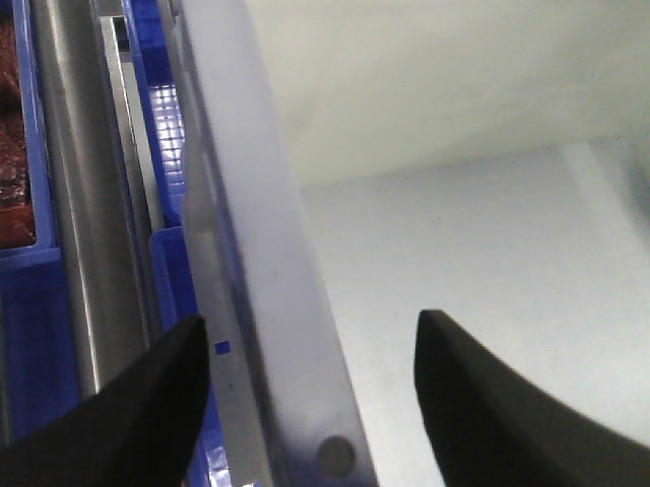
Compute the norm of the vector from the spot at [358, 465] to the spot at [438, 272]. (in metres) 0.269 m
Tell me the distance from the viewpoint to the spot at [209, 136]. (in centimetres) 11.4 cm
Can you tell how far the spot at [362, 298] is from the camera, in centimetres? 33.0 cm
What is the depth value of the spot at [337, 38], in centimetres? 20.6 cm
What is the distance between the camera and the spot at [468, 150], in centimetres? 35.5 cm
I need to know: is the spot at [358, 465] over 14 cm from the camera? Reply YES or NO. NO
